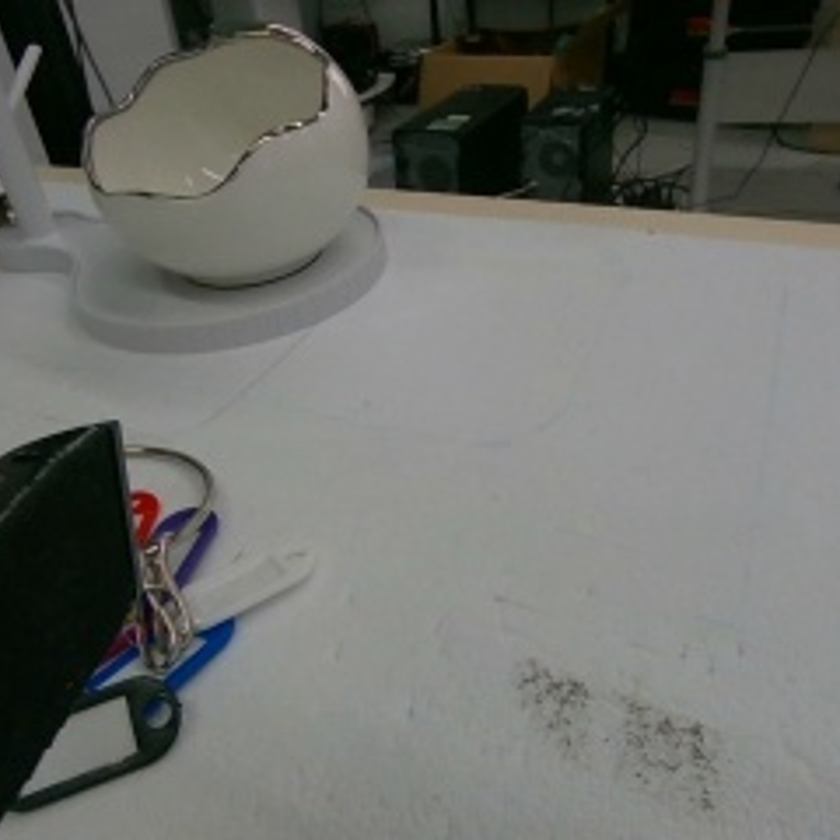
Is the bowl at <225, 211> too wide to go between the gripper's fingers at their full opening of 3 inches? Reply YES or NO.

YES

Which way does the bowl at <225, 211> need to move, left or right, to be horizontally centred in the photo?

right

